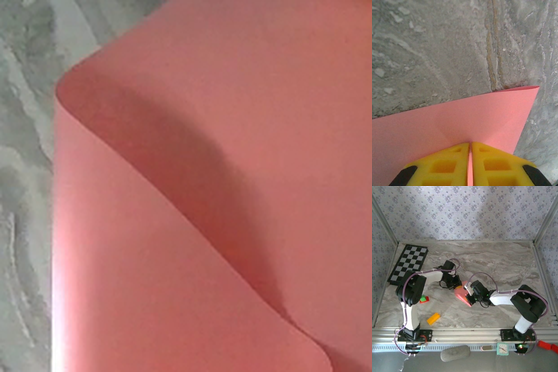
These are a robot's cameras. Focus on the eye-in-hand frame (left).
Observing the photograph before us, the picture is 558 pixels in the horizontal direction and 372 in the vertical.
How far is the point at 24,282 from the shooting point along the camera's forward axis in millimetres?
124

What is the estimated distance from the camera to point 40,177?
0.427 feet

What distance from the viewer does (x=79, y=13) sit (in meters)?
0.140

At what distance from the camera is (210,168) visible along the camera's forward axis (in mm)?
118

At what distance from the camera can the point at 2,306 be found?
0.123m

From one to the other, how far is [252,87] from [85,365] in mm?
53

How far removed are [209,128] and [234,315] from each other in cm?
3.2

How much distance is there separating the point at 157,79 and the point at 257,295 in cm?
4.3

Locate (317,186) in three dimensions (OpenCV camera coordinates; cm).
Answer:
(2.1, 0.0, 11.1)

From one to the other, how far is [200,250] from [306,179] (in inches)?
0.81

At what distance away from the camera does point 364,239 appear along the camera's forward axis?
10.5 centimetres

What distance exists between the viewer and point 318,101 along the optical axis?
115 mm

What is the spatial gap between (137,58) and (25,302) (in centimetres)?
4.7

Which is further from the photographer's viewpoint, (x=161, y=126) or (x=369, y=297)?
(x=161, y=126)

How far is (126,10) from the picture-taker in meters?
0.137

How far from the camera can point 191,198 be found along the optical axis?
0.118m

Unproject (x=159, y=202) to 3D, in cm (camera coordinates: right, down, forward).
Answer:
(-0.4, 0.3, 11.9)

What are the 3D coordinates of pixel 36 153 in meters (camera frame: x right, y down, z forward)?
(-0.026, -0.005, 0.132)

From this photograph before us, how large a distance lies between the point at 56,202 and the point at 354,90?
5.4 cm
